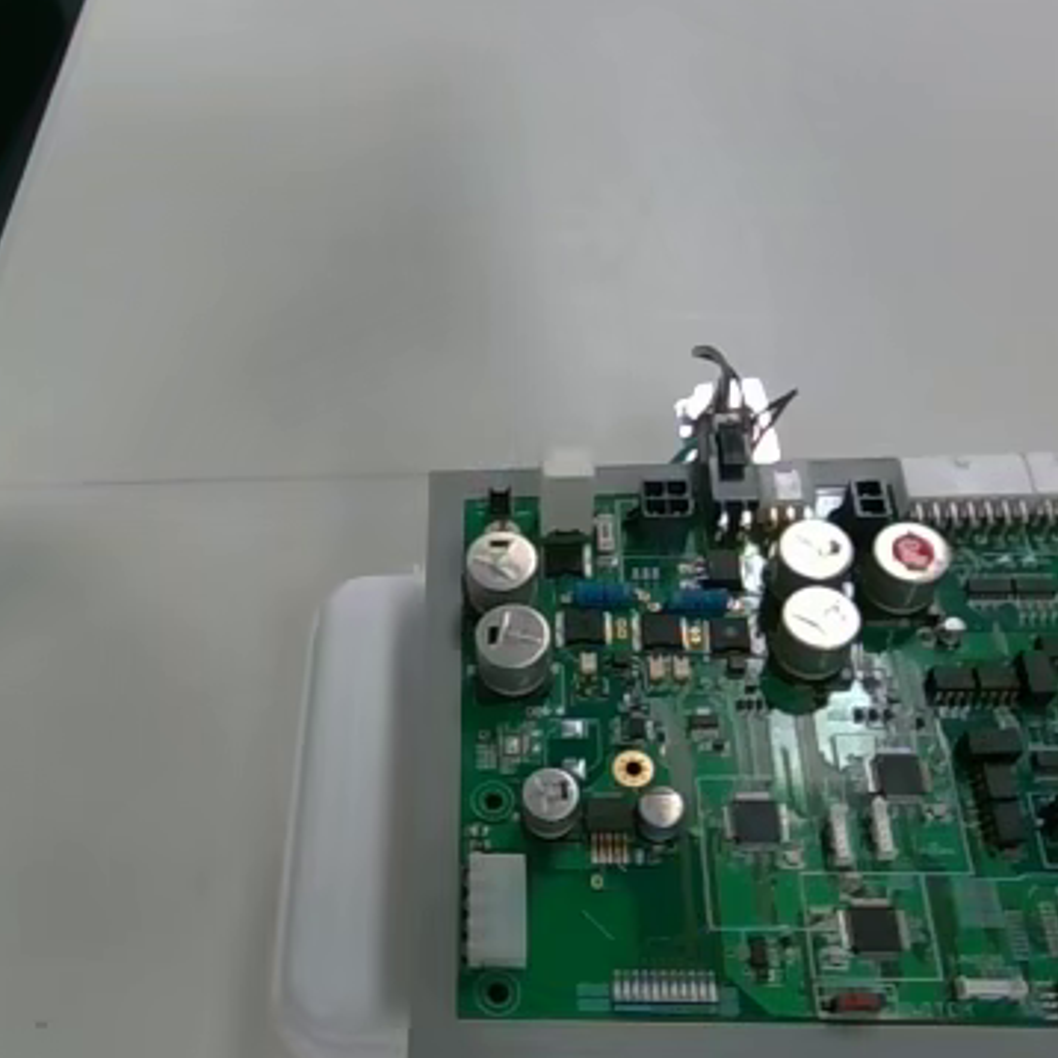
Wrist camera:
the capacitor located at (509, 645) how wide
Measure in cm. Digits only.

1.7

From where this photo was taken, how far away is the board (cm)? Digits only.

25.7

